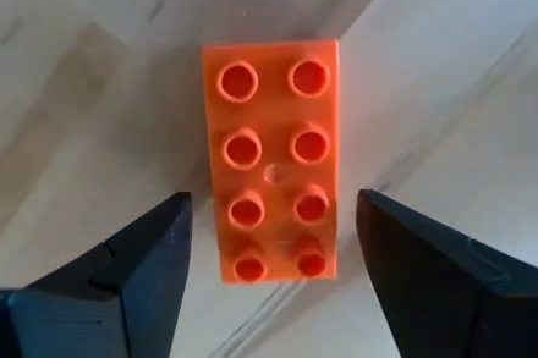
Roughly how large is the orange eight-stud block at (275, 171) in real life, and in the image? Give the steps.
Real span ≈ 6.2 cm
Edge pixels: (269, 43), (281, 280)
Span in pixels = √((281 - 269)² + (280 - 43)²) = 237 px
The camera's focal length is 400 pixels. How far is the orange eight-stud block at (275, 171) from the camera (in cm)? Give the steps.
Distance = focal length × real span / span in pixels = 400 × 6.2 / 237 = 10.5 cm
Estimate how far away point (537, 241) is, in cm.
12.9
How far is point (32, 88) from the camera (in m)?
0.11
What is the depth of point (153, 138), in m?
0.12
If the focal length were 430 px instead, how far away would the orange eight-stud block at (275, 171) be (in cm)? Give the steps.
Distance = focal length × real span / span in pixels = 430 × 6.2 / 237 = 11.2 cm
